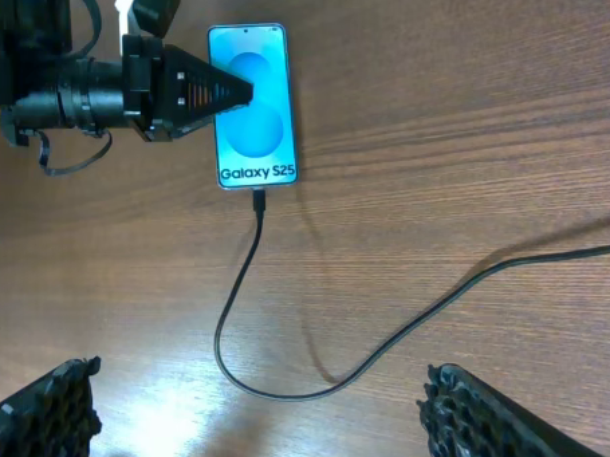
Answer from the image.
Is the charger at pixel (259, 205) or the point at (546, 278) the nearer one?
The point at (546, 278)
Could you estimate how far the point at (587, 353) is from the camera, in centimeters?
28.0 cm
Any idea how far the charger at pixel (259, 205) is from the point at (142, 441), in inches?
12.5 in
